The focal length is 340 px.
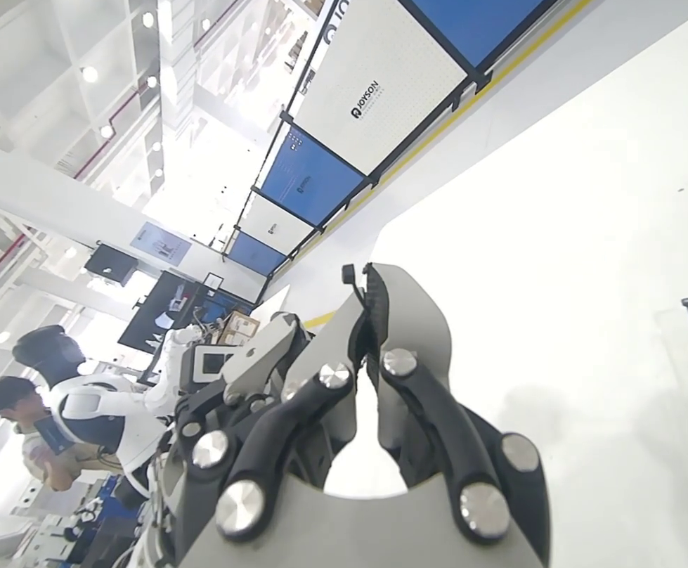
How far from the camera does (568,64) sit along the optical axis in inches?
54.61

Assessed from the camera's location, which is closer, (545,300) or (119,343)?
(545,300)

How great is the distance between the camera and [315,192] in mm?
3396

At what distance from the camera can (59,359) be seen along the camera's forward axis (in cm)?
152.6

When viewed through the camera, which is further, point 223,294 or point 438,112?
point 223,294

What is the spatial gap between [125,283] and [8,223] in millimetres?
1673

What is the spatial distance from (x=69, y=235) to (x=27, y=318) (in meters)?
1.542

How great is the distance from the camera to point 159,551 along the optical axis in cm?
19.3

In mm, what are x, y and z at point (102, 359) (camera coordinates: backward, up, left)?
(-4481, -1007, 3153)

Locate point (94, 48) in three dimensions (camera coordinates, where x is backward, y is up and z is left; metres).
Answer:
(-4.210, 2.863, 2.993)

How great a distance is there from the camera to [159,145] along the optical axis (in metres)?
5.489

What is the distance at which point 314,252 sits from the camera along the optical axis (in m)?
3.671

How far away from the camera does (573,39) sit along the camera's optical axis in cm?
143.5

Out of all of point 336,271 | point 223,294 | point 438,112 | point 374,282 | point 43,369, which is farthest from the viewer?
point 223,294

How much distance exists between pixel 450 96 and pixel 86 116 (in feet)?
16.106

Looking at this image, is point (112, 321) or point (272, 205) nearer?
point (272, 205)

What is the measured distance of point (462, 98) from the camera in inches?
86.72

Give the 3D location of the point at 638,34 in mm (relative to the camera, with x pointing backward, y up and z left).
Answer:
(-1123, 955, -1135)

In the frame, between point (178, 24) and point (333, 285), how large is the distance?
14.804ft

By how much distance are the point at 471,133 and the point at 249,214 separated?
2.892 m

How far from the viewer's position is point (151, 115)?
5.173m

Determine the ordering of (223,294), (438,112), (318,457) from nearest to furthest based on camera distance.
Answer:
(318,457), (438,112), (223,294)

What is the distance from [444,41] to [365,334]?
2.491m
